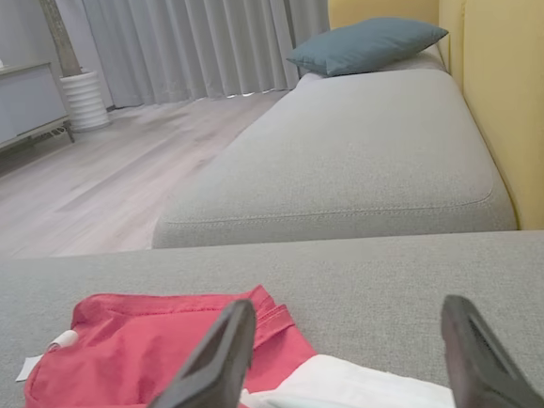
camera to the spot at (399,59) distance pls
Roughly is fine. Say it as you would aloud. One hundred seventy-two centimetres
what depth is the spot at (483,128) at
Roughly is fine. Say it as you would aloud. Ninety-four centimetres
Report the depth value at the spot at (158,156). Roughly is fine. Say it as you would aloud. Two hundred fifty-seven centimetres
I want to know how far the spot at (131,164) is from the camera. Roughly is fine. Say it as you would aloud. Two hundred fifty-five centimetres
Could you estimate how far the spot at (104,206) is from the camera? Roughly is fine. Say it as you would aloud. One hundred ninety-seven centimetres
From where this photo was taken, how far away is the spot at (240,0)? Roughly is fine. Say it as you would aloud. Three hundred eighty centimetres
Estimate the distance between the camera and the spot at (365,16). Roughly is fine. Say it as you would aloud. Two hundred seventy-seven centimetres
